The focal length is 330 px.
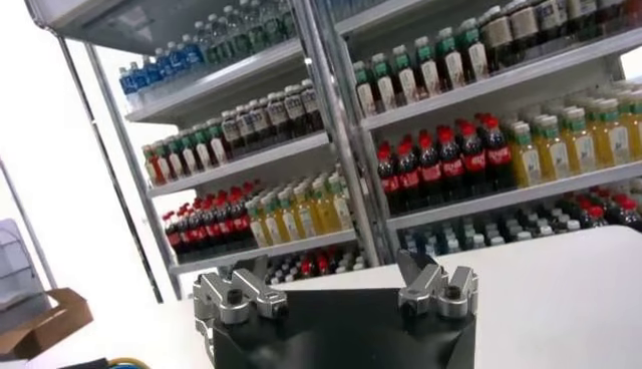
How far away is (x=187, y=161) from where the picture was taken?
1401mm

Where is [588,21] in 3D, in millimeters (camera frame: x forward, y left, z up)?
(941, -752, 476)

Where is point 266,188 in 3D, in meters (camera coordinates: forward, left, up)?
(1.469, 0.257, 0.002)

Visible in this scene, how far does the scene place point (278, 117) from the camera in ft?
4.115

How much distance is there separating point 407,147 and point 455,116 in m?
0.338

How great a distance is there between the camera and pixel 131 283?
8.071ft

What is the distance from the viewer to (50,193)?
251.0 centimetres

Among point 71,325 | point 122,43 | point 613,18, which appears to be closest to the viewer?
point 613,18

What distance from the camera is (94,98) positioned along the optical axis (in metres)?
2.089

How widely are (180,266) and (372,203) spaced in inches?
35.62

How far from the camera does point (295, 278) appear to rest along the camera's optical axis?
1.331 m

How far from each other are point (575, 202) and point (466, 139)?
433 millimetres

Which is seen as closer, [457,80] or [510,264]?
[510,264]

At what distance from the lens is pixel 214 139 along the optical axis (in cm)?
133.4

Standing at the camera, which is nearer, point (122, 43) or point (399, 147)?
point (399, 147)

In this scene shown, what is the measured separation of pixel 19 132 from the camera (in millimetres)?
2467

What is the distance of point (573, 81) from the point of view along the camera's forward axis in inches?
47.83

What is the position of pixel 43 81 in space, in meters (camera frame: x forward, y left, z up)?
(2.297, 1.958, 0.744)

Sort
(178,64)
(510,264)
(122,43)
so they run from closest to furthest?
(510,264) < (178,64) < (122,43)

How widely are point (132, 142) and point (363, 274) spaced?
2.086m

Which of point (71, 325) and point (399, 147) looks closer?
point (399, 147)

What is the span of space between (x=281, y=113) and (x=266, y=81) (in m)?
0.358

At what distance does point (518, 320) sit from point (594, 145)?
0.846 m
